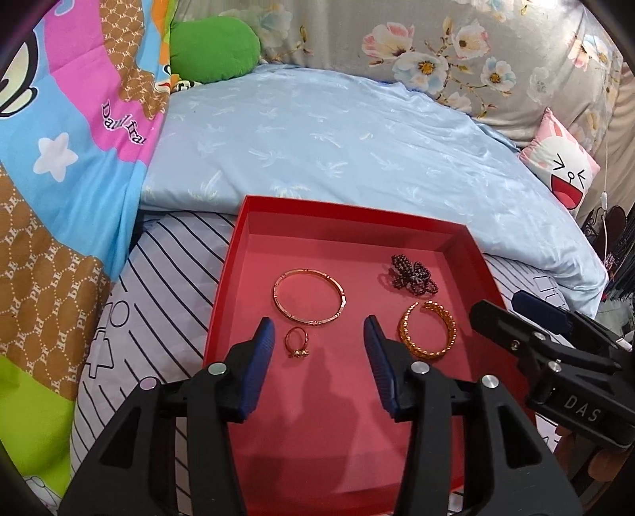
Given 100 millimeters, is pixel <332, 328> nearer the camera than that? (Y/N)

N

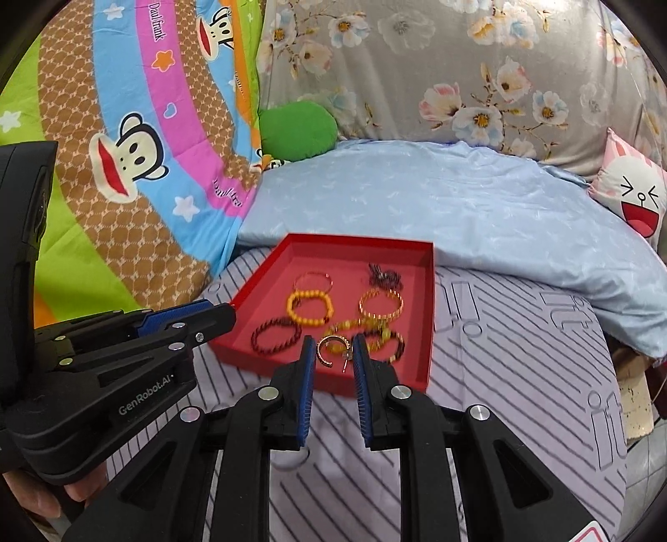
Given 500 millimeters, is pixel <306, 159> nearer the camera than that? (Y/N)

N

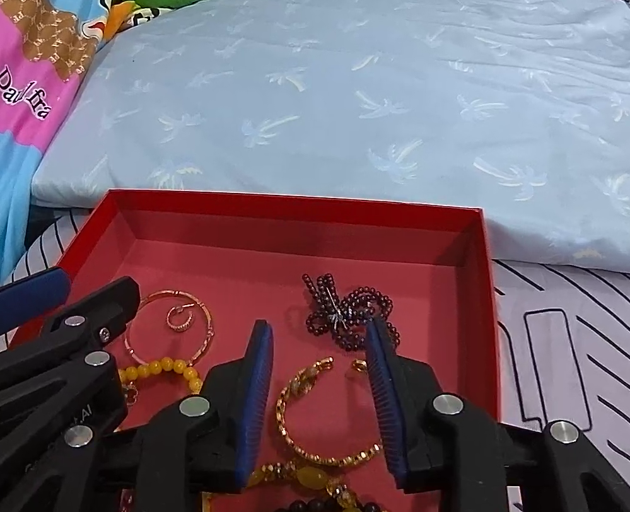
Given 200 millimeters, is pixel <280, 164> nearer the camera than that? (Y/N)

N

